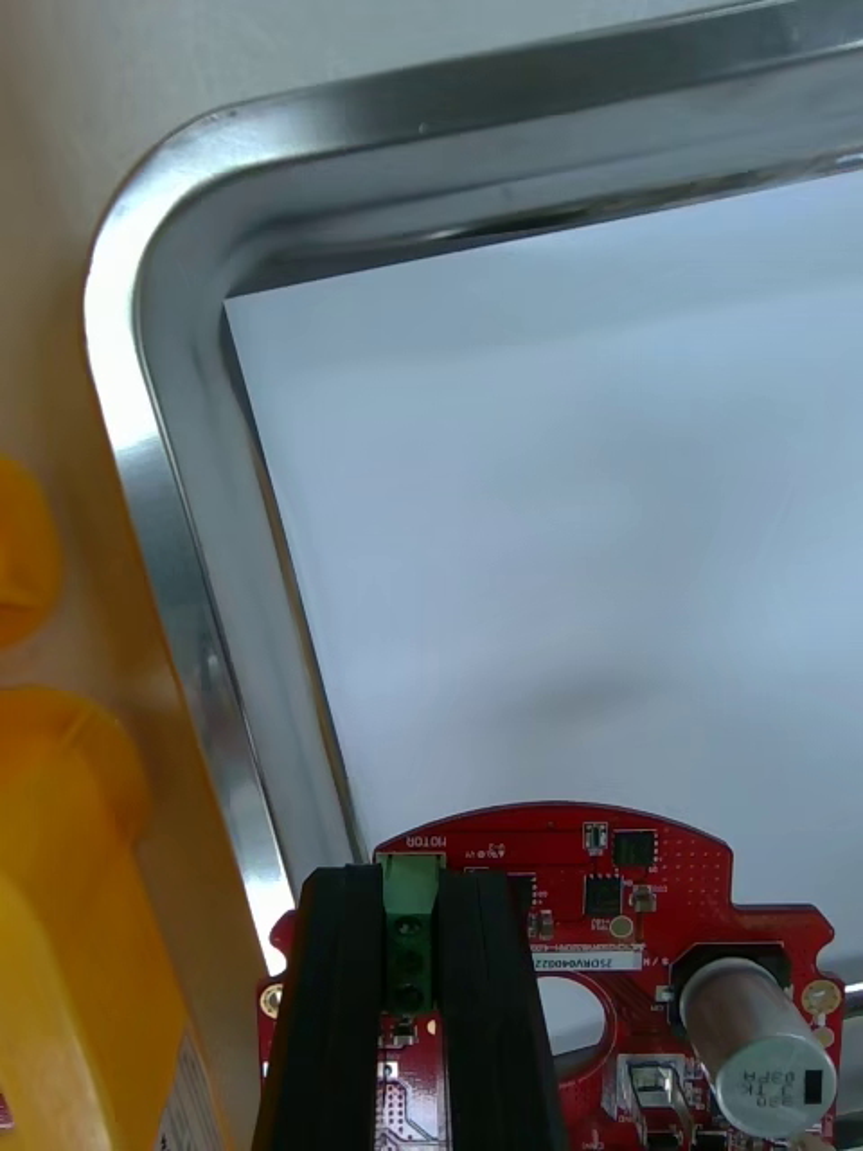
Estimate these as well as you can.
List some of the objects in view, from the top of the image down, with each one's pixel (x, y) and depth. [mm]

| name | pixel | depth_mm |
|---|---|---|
| metal tray | [295, 187] | 128 |
| white paper sheet | [578, 515] | 167 |
| yellow plastic object | [94, 1015] | 121 |

